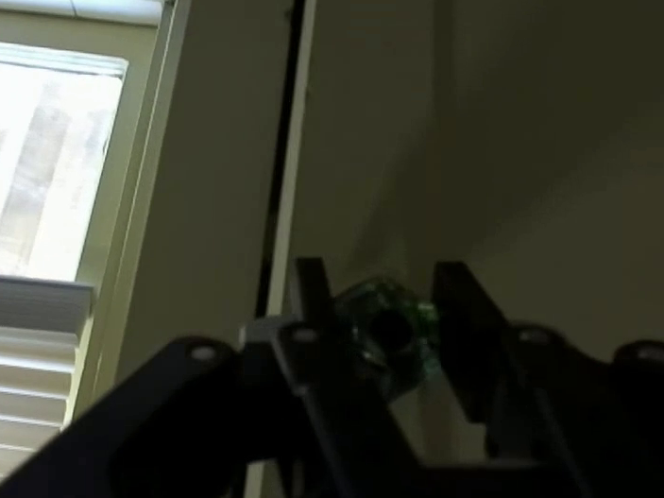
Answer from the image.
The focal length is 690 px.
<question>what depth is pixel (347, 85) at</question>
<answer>20.6 centimetres</answer>
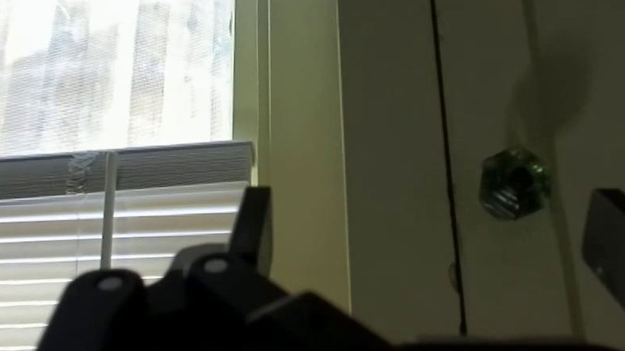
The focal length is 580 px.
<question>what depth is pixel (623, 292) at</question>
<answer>14.0 centimetres</answer>
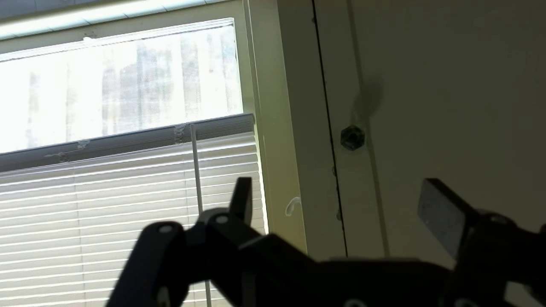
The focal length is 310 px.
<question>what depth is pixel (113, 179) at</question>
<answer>74.3 centimetres</answer>
